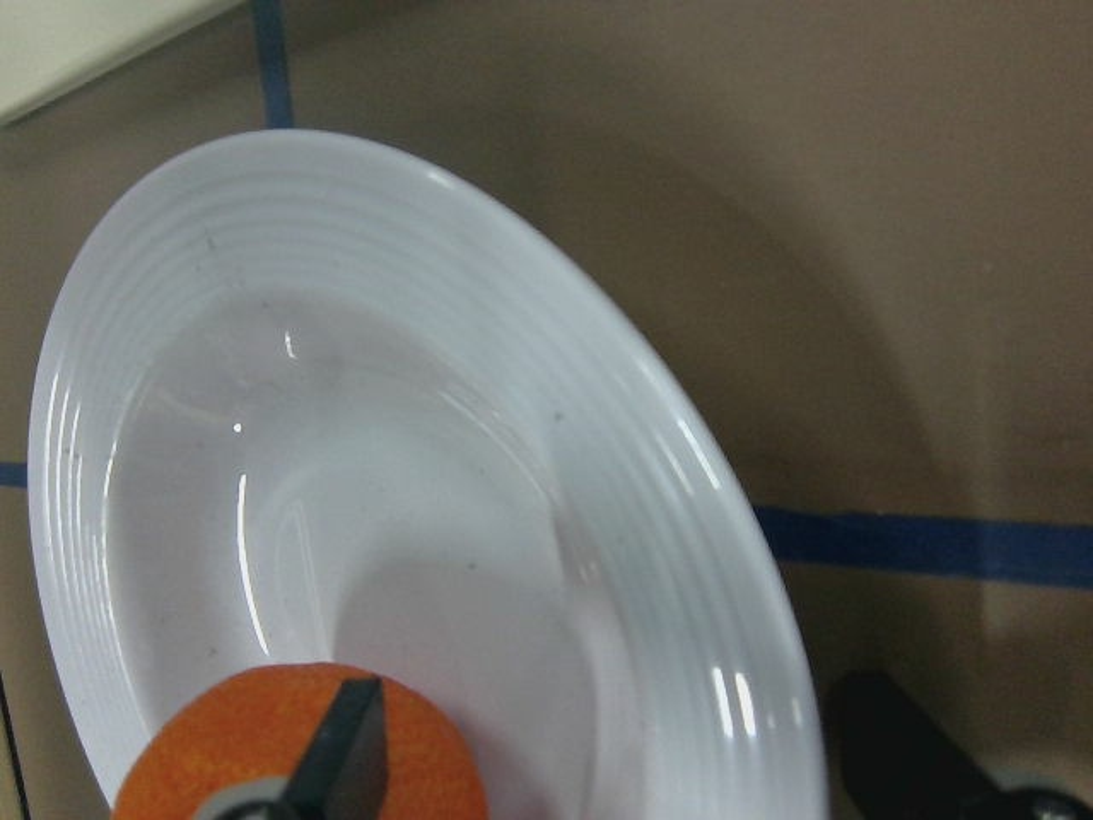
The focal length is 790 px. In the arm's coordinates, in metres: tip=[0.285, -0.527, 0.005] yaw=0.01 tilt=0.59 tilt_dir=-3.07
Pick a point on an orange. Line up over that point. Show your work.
Orange: pixel (248, 730)
Where the gripper would land: (610, 701)
Error right in the image ≈ -0.057 m
Error up in the image ≈ -0.002 m
Image right, in the arm's axes = (cos(yaw), sin(yaw)) = (cos(0.01), sin(0.01)) = (1.000, 0.010)
Image up, in the arm's axes = (-sin(yaw), cos(yaw)) = (-0.010, 1.000)
Move = error right × image right + error up × image up = -0.057 × (1.000, 0.010) + (-0.002) × (-0.010, 1.000) = (-0.057, -0.003) m
Target = tip + move = (0.285, -0.527) + (-0.057, -0.003) = (0.228, -0.530) m
Distance to move = √((-0.057)² + (-0.003)²) = 0.057 m
Lined up before the move (within 0.02 m)? 0.057 ≥ 0.02, so no
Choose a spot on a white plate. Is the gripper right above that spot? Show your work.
White plate: pixel (347, 422)
Where the gripper would land: (610, 701)
Error right in the image ≈ -0.066 m
Error up in the image ≈ 0.054 m
Image right, in the arm's axes = (cos(yaw), sin(yaw)) = (cos(0.01), sin(0.01)) = (1.000, 0.010)
Image up, in the arm's axes = (-sin(yaw), cos(yaw)) = (-0.010, 1.000)
Move = error right × image right + error up × image up = -0.066 × (1.000, 0.010) + 0.054 × (-0.010, 1.000) = (-0.067, 0.053) m
Target = tip + move = (0.285, -0.527) + (-0.067, 0.053) = (0.218, -0.474) m
Distance to move = √((-0.067)² + 0.053²) = 0.085 m
Lined up (within 0.02 m)? 0.085 ≥ 0.02, so no
